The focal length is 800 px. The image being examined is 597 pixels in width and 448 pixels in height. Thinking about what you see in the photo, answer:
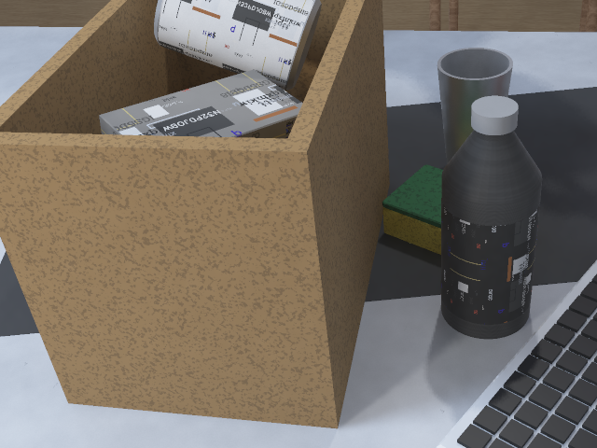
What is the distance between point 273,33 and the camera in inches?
22.45

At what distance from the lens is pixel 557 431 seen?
0.499m

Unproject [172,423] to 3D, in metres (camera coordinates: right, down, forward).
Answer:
(-0.089, 0.140, 0.562)

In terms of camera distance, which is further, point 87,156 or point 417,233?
point 417,233

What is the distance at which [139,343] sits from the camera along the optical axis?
0.530 meters

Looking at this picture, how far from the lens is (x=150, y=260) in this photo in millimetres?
482

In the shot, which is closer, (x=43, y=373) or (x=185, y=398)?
(x=185, y=398)

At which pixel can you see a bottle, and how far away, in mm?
(489, 225), 531 mm

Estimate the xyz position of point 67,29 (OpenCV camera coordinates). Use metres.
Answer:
(-0.341, -0.287, 1.188)

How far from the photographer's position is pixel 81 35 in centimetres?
57.0

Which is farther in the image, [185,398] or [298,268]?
[185,398]

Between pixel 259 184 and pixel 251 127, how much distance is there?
102 millimetres

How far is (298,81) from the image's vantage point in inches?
28.06

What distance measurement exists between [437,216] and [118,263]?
289 millimetres

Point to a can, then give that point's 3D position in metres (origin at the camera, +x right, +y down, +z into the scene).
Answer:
(242, 34), at (-0.040, -0.136, 0.573)

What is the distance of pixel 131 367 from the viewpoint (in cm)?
54.6

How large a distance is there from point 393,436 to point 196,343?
0.146 metres

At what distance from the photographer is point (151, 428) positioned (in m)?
0.559

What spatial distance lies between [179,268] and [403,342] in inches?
7.99
